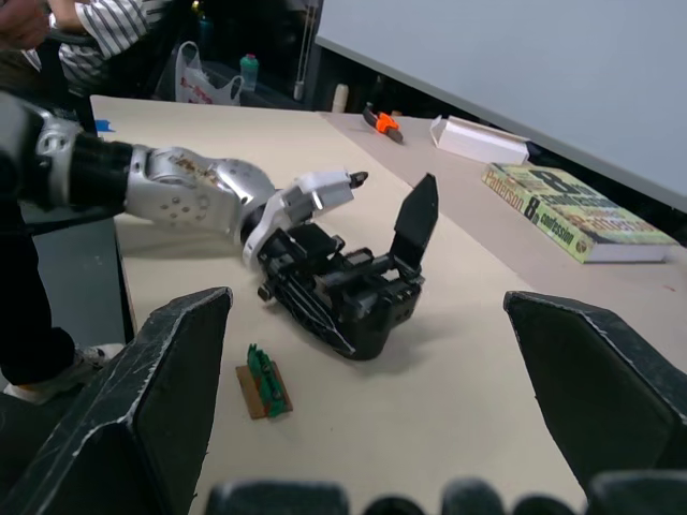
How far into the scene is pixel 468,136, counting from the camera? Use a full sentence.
Pixel 468,136 lies at roughly 79.1 cm from the camera.
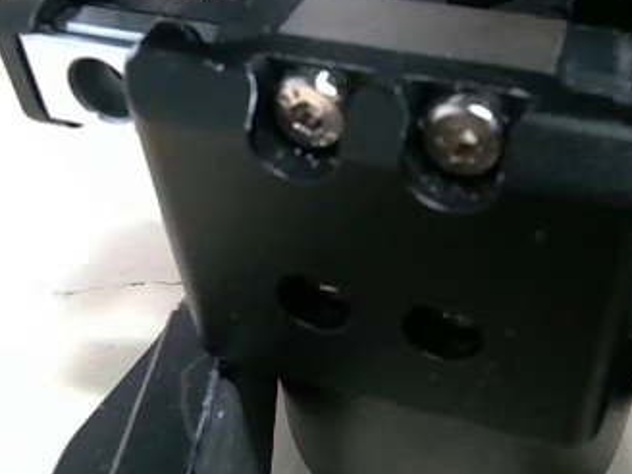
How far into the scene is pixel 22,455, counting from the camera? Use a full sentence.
Pixel 22,455 lies at roughly 10.3 cm from the camera.
